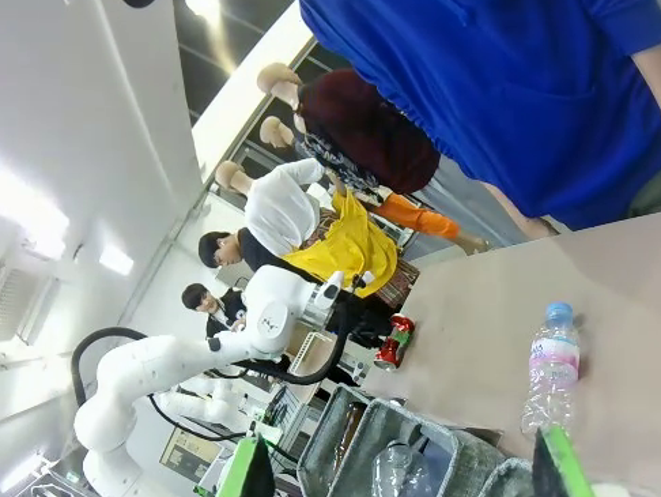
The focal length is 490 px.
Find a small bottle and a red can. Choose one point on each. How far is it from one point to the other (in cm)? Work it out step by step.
Small bottle: at (551, 365), depth ~ 49.5 cm
Red can: at (395, 342), depth ~ 105.1 cm
Difference across the image ~ 15.6 cm
Depth difference = 105.1 - 49.5 = 55.6 cm
Total distance = sqrt(difference across the image**2 + depth difference**2) = sqrt(15.6**2 + 55.6**2) = 57.7 cm
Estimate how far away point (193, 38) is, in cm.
480.2
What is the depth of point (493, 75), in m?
0.545
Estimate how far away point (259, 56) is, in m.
5.320
